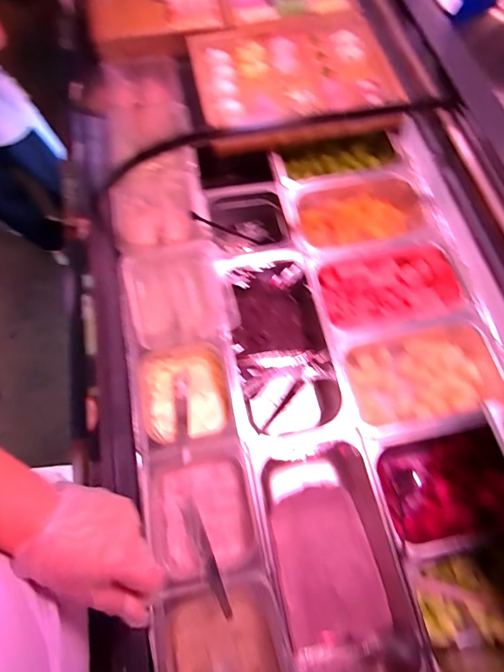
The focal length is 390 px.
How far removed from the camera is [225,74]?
2.737ft

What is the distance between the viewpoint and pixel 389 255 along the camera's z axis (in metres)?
0.714

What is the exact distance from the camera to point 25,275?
5.879 ft

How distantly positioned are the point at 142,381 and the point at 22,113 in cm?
84.0

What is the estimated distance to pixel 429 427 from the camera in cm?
58.8

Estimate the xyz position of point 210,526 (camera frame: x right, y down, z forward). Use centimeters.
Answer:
(-6.3, 28.4, 59.8)

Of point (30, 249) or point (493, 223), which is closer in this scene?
point (493, 223)

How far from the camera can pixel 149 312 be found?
2.138ft

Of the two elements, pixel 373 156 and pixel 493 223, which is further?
pixel 373 156

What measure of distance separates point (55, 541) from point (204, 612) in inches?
11.80

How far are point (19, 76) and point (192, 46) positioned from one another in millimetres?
883

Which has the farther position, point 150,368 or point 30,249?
point 30,249

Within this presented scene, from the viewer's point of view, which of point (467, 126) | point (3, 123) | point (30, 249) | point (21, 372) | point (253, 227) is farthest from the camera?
point (30, 249)

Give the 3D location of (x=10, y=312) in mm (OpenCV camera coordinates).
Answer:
(-1096, -114, 1758)

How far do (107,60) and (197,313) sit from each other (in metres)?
0.701

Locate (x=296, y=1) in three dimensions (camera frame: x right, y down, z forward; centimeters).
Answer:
(10.6, -79.9, 89.2)

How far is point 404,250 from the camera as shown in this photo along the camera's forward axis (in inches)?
28.28

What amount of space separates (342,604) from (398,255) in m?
0.568

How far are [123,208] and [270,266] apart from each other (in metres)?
0.341

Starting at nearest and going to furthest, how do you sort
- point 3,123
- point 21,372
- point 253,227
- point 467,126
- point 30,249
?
point 467,126, point 253,227, point 3,123, point 21,372, point 30,249

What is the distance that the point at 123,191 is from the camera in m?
0.783

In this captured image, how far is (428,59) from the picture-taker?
869 millimetres

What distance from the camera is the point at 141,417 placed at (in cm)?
62.1
